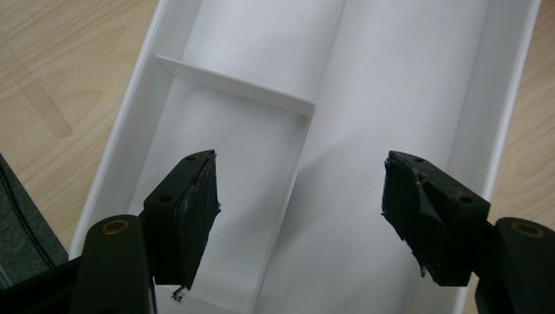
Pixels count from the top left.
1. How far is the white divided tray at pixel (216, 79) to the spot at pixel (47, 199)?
112 millimeters.
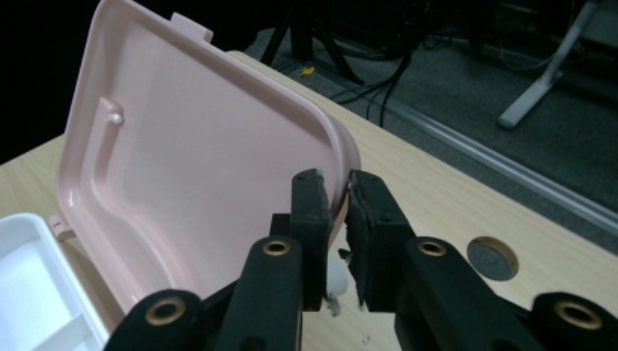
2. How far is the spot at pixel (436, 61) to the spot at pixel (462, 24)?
198 millimeters.
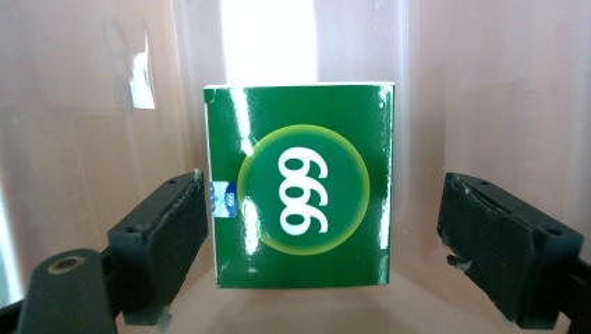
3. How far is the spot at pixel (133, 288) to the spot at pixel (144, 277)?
4 millimeters.
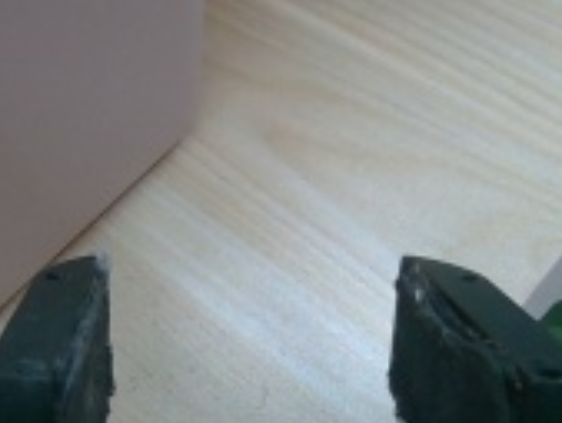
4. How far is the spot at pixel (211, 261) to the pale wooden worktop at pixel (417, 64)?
92 millimeters.
